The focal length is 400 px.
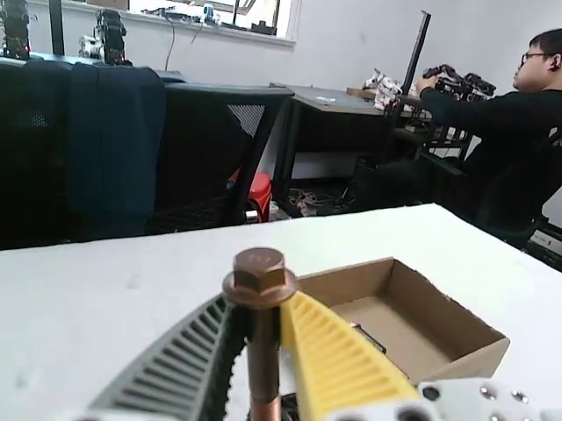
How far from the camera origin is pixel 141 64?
5.782 ft

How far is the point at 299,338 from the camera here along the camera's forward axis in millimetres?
96

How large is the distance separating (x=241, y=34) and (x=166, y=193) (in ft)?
4.730

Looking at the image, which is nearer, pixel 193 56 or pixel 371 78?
pixel 193 56

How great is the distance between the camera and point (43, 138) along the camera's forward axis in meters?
0.500

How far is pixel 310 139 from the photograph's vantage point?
80.77 inches

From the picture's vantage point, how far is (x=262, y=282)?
112 millimetres

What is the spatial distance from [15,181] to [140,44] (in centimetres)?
137.2

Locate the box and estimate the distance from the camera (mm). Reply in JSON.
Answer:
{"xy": [456, 338], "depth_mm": 397}

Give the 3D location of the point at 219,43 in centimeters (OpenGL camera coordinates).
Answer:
(-29.3, 78.6, -185.5)

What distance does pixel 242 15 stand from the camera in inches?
75.33

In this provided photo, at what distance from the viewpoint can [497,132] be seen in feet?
4.399

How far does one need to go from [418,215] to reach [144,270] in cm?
47.9

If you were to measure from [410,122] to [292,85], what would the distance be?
2.077 feet

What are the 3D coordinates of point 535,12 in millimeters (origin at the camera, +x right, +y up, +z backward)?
(1324, 1046, -2067)

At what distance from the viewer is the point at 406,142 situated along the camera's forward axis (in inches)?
75.32

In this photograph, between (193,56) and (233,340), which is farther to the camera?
(193,56)
